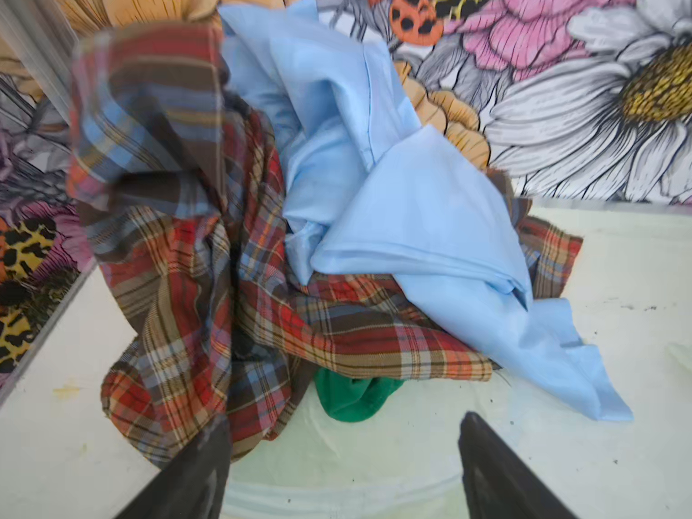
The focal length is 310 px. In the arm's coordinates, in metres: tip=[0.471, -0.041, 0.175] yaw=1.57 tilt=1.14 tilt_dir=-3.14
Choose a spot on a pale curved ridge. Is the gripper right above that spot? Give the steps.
Pale curved ridge: at (346, 496)
Going straight down, the gripper lands at: (349, 485)
Offset right in the image ≈ -0.003 m
Offset up in the image ≈ -0.006 m
Image right, in the arm's axes = (cos(yaw), sin(yaw)) = (cos(1.57), sin(1.57)) = (0.001, 1.000)
Image up, in the arm's axes = (-sin(yaw), cos(yaw)) = (-1.000, 0.001)
Move = offset right * image right + offset up * image up = -0.003 * (0.001, 1.000) + (-0.006) * (-1.000, 0.001) = (0.006, -0.003) m
Target = tip + move = (0.471, -0.041) + (0.006, -0.003) = (0.477, -0.044) m
Length of the move = sqrt(0.006^2 + (-0.003)^2) = 0.007 m
Lined up (within 0.02 m)? 0.007 < 0.02, so yes
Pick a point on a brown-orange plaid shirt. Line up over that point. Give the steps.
Brown-orange plaid shirt: at (203, 287)
Going straight down, the gripper lands at: (349, 485)
Offset right in the image ≈ -0.100 m
Offset up in the image ≈ 0.103 m
Image right, in the arm's axes = (cos(yaw), sin(yaw)) = (cos(1.57), sin(1.57)) = (0.001, 1.000)
Image up, in the arm's axes = (-sin(yaw), cos(yaw)) = (-1.000, 0.001)
Move = offset right * image right + offset up * image up = -0.100 * (0.001, 1.000) + 0.103 * (-1.000, 0.001) = (-0.103, -0.100) m
Target = tip + move = (0.471, -0.041) + (-0.103, -0.100) = (0.368, -0.141) m
Length of the move = sqrt((-0.103)^2 + (-0.100)^2) = 0.144 m
Lined up to begin with (within 0.02 m)? 0.144 >= 0.02, so no
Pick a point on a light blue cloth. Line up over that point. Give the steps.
Light blue cloth: at (397, 217)
Going straight down, the gripper lands at: (349, 485)
Offset right in the image ≈ 0.033 m
Offset up in the image ≈ 0.121 m
Image right, in the arm's axes = (cos(yaw), sin(yaw)) = (cos(1.57), sin(1.57)) = (0.001, 1.000)
Image up, in the arm's axes = (-sin(yaw), cos(yaw)) = (-1.000, 0.001)
Move = offset right * image right + offset up * image up = 0.033 * (0.001, 1.000) + 0.121 * (-1.000, 0.001) = (-0.121, 0.033) m
Target = tip + move = (0.471, -0.041) + (-0.121, 0.033) = (0.350, -0.008) m
Length of the move = sqrt((-0.121)^2 + 0.033^2) = 0.125 m
Lined up to begin with (within 0.02 m)? 0.125 >= 0.02, so no
